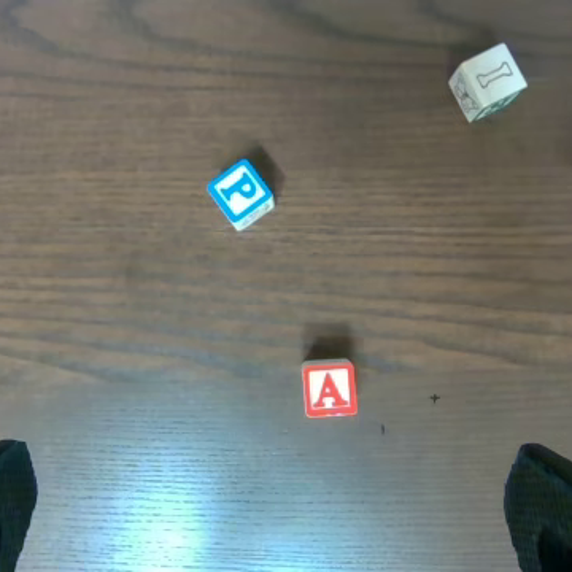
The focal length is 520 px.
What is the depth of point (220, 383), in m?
0.333
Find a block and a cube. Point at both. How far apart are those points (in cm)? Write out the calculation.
Block: at (486, 81), depth ~ 30.2 cm
Cube: at (328, 374), depth ~ 29.9 cm
Gap across the image ~ 19.5 cm
Depth gap = 30.2 - 29.9 = 0.3 cm
Straight-line distance = sqrt(gap across the image**2 + depth gap**2) = sqrt(19.5**2 + 0.3**2) = 19.5 cm
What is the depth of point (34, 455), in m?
0.338
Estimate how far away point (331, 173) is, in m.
0.334
